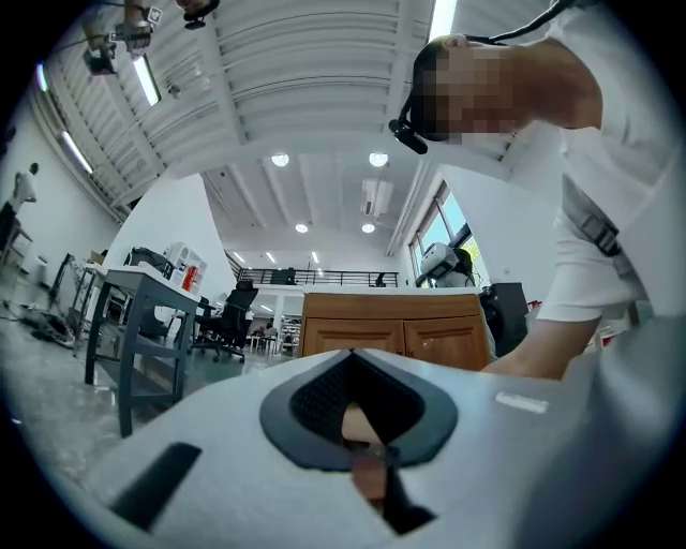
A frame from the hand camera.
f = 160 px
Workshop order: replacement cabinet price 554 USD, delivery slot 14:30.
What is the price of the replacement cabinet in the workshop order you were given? The replacement cabinet is priced at 554 USD.
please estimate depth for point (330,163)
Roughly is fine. roughly 5.0 m
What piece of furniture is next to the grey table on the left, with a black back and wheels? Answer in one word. Chair
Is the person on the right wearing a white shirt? Yes, the person on the right is wearing a white shirt.
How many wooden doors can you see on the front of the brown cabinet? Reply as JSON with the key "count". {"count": 2}
